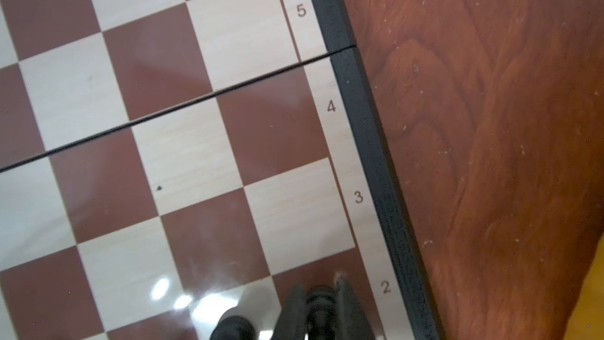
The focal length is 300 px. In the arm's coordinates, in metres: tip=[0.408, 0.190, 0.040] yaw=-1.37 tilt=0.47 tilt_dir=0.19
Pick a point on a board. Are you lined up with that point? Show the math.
Board: at (152, 170)
Spot straight below the gripper: (317, 299)
Offset right in the picture ≈ -0.058 m
Offset up in the picture ≈ 0.036 m
Picture right, in the arm's axes = (cos(yaw), sin(yaw)) = (cos(-1.37), sin(-1.37)) = (0.199, -0.980)
Picture up, in the arm's axes = (-sin(yaw), cos(yaw)) = (0.980, 0.199)
Move = offset right * picture right + offset up * picture up = -0.058 * (0.199, -0.980) + 0.036 * (0.980, 0.199) = (0.024, 0.064) m
New position = tip + move = (0.408, 0.190) + (0.024, 0.064) = (0.432, 0.254) m
Length of the move = sqrt(0.024^2 + 0.064^2) = 0.068 m
Lined up (within 0.02 m)? 0.068 >= 0.02, so no
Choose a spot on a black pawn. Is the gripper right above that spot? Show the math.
Black pawn: at (232, 338)
Spot straight below the gripper: (317, 299)
Offset right in the picture ≈ -0.029 m
Offset up in the picture ≈ -0.017 m
Picture right, in the arm's axes = (cos(yaw), sin(yaw)) = (cos(-1.37), sin(-1.37)) = (0.199, -0.980)
Picture up, in the arm's axes = (-sin(yaw), cos(yaw)) = (0.980, 0.199)
Move = offset right * picture right + offset up * picture up = -0.029 * (0.199, -0.980) + (-0.017) * (0.980, 0.199) = (-0.022, 0.025) m
New position = tip + move = (0.408, 0.190) + (-0.022, 0.025) = (0.386, 0.215) m
Length of the move = sqrt((-0.022)^2 + 0.025^2) = 0.033 m
Lined up (within 0.02 m)? 0.033 >= 0.02, so no
